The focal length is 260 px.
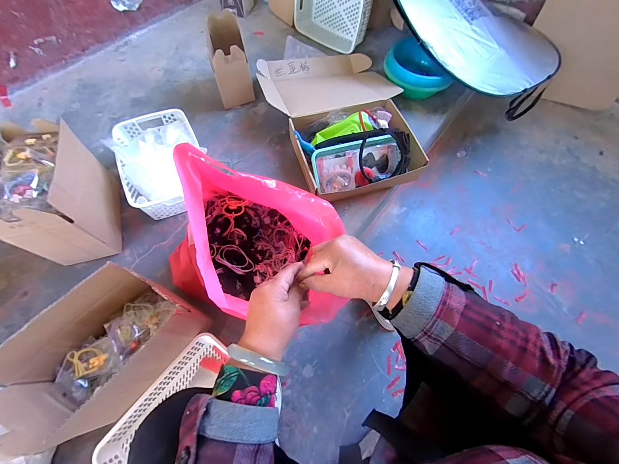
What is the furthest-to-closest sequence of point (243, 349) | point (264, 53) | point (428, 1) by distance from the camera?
1. point (264, 53)
2. point (428, 1)
3. point (243, 349)

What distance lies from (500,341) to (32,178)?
784mm

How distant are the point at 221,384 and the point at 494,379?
0.28 meters

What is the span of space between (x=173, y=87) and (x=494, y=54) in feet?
3.76

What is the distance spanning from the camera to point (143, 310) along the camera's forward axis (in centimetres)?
50.9

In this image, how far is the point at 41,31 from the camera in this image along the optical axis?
86.1 cm

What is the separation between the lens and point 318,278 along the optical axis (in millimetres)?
322

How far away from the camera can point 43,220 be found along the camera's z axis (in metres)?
0.48

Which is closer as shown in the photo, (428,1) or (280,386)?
(280,386)

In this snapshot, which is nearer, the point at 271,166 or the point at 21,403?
the point at 21,403

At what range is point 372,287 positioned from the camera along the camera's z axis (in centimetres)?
29.4

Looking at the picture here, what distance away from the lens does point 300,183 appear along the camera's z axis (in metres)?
0.79

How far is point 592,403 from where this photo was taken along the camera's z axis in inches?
8.91

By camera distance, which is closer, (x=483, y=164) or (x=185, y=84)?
(x=185, y=84)

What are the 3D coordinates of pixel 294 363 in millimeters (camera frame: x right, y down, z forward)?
(-41, 368, 738)

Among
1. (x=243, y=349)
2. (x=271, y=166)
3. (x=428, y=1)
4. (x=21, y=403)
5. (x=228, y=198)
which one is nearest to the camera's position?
(x=243, y=349)

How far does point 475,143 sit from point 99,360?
4.631ft

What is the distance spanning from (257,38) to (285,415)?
135.7cm

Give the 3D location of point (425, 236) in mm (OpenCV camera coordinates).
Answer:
(405, 16, 927)

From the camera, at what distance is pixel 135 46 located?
3.407 ft

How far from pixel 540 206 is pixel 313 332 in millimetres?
994

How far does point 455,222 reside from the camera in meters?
0.97

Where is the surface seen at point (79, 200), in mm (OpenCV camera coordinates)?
(-463, -63, 533)
